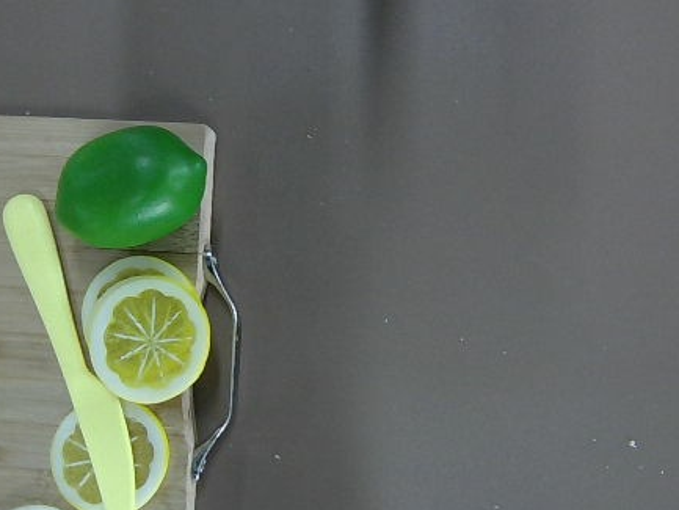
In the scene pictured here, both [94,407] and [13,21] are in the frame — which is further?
[13,21]

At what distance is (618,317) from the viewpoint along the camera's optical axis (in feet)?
1.180

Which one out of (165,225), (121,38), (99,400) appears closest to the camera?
(165,225)

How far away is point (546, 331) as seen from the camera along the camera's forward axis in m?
0.362

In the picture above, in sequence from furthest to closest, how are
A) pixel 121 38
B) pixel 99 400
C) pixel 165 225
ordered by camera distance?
pixel 121 38
pixel 99 400
pixel 165 225

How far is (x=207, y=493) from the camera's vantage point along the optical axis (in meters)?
0.374

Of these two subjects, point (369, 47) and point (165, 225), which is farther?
point (369, 47)

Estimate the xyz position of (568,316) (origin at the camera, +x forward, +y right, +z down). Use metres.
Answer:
(0.362, 0.115, 0.031)

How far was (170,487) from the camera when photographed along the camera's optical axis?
359mm

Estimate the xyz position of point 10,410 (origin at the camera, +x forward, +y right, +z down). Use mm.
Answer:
(368, -165, 78)

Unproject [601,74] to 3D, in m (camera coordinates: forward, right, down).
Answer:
(0.364, 0.132, -0.091)

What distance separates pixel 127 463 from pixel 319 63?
22.1 centimetres

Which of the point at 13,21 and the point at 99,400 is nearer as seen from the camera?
the point at 99,400

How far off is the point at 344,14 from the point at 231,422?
8.59 inches

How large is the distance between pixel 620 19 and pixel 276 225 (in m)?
0.203

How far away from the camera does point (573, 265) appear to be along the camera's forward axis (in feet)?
1.189

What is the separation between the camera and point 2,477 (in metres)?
0.368

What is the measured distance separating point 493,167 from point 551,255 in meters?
0.053

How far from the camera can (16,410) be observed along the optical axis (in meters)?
0.368

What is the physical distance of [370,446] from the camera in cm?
36.8

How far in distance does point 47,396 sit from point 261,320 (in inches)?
4.41

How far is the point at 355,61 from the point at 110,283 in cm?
16.6

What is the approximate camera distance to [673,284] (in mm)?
358
